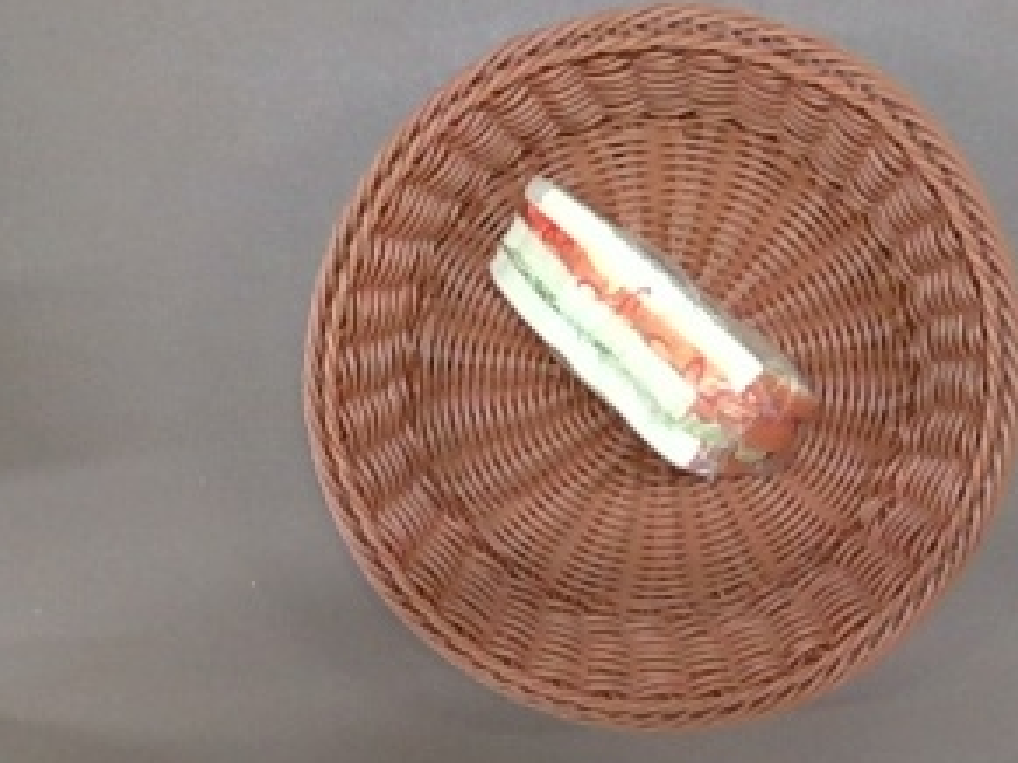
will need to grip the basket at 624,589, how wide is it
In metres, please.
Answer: 0.290m
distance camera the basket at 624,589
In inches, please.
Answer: 24.3in
